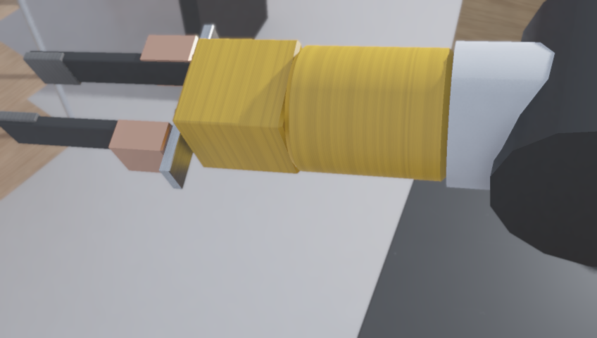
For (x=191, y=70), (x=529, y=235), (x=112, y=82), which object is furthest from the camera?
(x=112, y=82)

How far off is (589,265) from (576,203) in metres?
0.046

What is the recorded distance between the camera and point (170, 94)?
2.034 meters

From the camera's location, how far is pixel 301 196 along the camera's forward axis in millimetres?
1792

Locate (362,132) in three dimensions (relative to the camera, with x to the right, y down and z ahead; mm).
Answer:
(29, -16, 298)

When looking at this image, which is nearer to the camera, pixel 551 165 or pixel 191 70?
pixel 551 165

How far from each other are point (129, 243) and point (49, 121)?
1.410 m

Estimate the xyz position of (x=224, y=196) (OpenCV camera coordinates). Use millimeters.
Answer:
(-204, 74, 1797)

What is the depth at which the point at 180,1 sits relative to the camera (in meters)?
1.722

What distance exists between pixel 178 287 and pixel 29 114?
1.326m

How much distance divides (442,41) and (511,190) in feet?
6.448

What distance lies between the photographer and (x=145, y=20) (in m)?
2.248

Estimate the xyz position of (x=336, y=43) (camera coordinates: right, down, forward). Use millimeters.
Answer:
(124, -415, 2164)

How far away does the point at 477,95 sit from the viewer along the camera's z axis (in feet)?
0.922

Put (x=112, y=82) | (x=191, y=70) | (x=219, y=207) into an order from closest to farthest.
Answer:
1. (x=191, y=70)
2. (x=112, y=82)
3. (x=219, y=207)

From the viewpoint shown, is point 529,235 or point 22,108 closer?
point 529,235

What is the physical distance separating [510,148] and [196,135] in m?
0.150

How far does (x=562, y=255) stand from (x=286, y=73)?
0.510 ft

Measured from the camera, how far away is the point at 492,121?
0.915 ft

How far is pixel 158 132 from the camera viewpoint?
33.1 cm

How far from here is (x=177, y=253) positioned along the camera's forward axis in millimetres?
1689

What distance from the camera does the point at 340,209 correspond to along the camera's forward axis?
5.791 ft

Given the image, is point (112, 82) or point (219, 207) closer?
point (112, 82)
